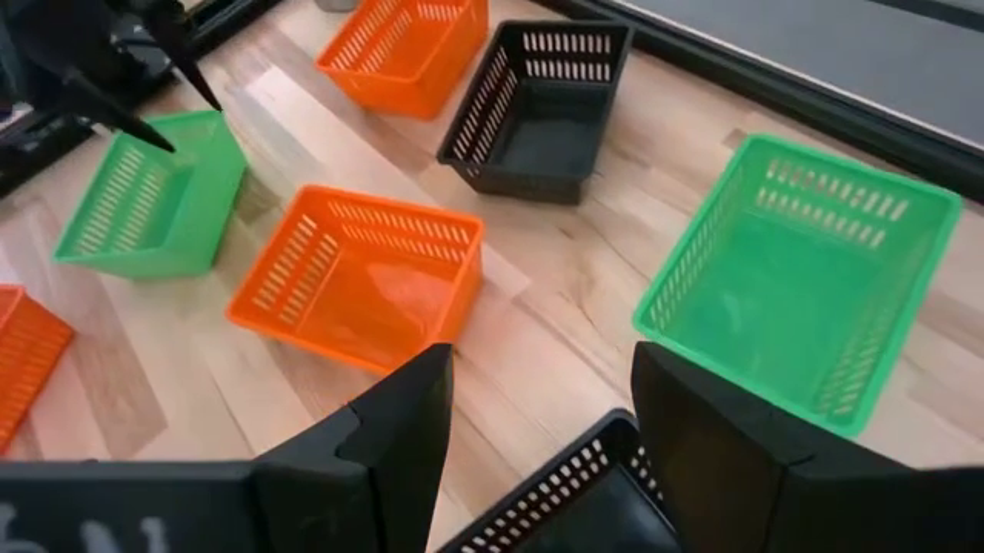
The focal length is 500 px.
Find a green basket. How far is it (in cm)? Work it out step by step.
Pixel: (152, 205)
Opposite edges: (97, 171), (228, 219)
Apparent size = sqrt((228 - 97)^2 + (219 - 171)^2) = 140 px
Physical size: about 13.0 cm
Distance from the camera = focal length * physical size / apparent size = 500 * 13.0 / 140 = 46.4 cm
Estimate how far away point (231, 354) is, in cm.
38.7
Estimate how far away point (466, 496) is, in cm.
29.9
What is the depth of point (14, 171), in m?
0.562
